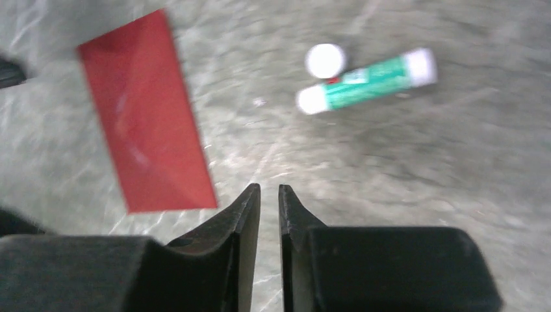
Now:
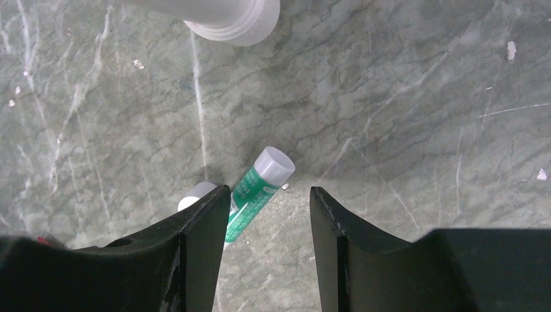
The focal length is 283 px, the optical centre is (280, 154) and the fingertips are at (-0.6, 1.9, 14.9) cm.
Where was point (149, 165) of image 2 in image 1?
[302, 4]
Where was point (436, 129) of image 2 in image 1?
out of view
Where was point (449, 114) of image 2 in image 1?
out of view
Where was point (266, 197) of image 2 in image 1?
[392, 89]
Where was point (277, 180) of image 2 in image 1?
[412, 78]
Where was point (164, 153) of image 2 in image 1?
[326, 0]
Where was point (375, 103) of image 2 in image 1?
out of view
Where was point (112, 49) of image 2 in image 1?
out of view
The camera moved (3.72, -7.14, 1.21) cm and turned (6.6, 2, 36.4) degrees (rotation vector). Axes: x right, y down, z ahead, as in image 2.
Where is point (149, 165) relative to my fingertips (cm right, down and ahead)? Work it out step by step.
Same point in image 1: (302, 4)
Lens distortion: small
Corrected for the turn = (302, 4) rotated by (-6.6, -2, -36.4) degrees = (213, 59)
Shift in y = 59 − 165 = -106 px
Pixels from centre = 59 − 154 = -95 px
Depth = (focal length × move down − pixels from centre × move ahead) ÷ shift = (283 × (-7.14) − (-95) × 1.21) ÷ (-106) = (-2020.62 − (-114.95)) ÷ (-106) = -1905.67 ÷ (-106) = 18.0 cm
Right of the camera = (x − centre x) × depth ÷ focal length = (149 − 280) × 18.0 ÷ 283 = -8.3 cm
Down from the camera = (y − centre y) × depth ÷ focal length = (165 − 154) × 18.0 ÷ 283 = 0.7 cm
Offset = (right, down, depth) − fingertips = (-8.3, 0.7, 18.0) − (-0.6, 1.9, 14.9) = (-7.7, -1.2, 3.1) cm
If I closed now, would that point be between the fingertips? no
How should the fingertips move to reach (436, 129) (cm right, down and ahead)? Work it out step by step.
Same point in image 1: out of view, so can't triangulate
Depth by eye ≈ 14.5 cm
Right of the camera = (x − centre x) × depth ÷ focal length = (436 − 280) × 14.5 ÷ 283 = 8.0 cm
Down from the camera = (y − centre y) × depth ÷ focal length = (129 − 154) × 14.5 ÷ 283 = -1.3 cm
Offset = (right, down, depth) − fingertips = (8.0, -1.3, 14.5) − (-0.6, 1.9, 14.9) = (8.6, -3.2, -0.4) cm
If I closed now, would that point be between the fingertips? no
